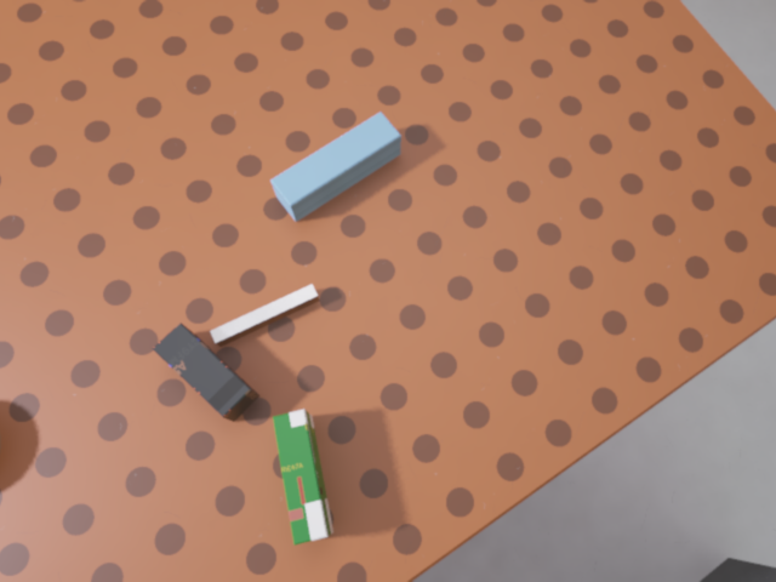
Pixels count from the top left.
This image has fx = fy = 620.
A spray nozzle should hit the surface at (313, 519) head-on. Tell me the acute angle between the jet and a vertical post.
0°
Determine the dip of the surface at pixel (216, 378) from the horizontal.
0°
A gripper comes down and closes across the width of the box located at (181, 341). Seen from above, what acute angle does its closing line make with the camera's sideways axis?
47°
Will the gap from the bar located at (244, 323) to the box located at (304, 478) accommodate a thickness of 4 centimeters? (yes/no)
yes
